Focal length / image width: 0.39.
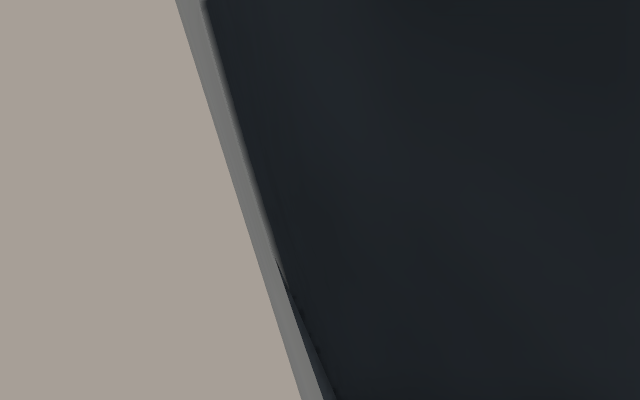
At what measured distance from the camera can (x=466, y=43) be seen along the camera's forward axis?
10.5 cm

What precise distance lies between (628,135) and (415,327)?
0.185m

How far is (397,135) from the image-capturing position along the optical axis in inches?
6.36

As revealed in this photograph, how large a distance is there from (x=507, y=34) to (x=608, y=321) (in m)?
0.103

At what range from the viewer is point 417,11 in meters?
0.122

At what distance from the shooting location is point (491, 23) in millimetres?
94

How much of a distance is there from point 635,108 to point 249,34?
511 millimetres

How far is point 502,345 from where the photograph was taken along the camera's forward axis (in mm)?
133

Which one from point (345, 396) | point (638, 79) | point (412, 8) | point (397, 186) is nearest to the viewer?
point (638, 79)

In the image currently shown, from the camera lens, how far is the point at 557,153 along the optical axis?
8.7cm

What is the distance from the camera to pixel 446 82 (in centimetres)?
11.8

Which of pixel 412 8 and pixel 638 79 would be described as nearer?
pixel 638 79

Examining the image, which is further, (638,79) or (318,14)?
(318,14)

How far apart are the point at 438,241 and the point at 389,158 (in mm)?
61

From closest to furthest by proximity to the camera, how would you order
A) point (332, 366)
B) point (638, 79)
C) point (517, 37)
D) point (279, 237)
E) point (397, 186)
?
point (638, 79)
point (517, 37)
point (397, 186)
point (332, 366)
point (279, 237)

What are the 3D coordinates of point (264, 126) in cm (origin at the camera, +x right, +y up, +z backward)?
(-12.3, 16.3, -58.4)

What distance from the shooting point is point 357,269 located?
298mm

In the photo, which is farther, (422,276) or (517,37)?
(422,276)

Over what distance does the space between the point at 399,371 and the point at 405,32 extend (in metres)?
0.298

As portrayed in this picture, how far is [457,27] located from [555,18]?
0.036m

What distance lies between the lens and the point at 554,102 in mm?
84

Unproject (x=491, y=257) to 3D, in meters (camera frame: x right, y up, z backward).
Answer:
(0.081, -0.027, -0.124)

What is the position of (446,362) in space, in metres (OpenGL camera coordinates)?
(0.089, -0.114, -0.185)
